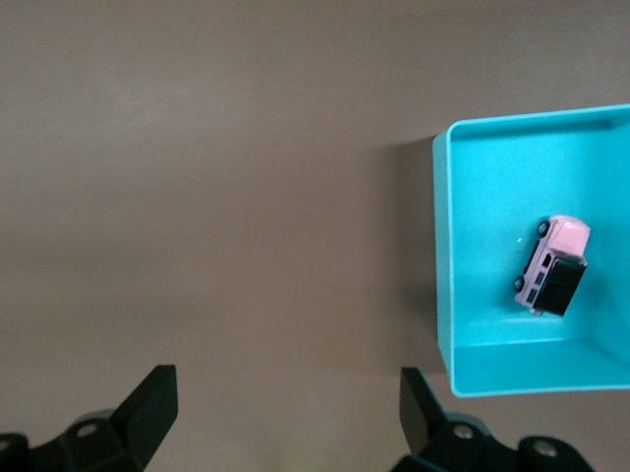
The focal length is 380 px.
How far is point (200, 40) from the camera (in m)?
0.453
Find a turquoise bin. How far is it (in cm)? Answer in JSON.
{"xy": [508, 172], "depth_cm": 45.4}
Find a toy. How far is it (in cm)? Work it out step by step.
Pixel: (549, 279)
Endpoints: (532, 314), (574, 218)
Size in the image = √((574 − 532)² + (314 − 218)²) = 105 px
Actual size ≈ 12.7 cm
Distance from the camera = focal length × actual size ÷ size in the image = 380 × 12.7 ÷ 105 = 46.0 cm
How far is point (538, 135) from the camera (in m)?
0.441
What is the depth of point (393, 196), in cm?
48.2
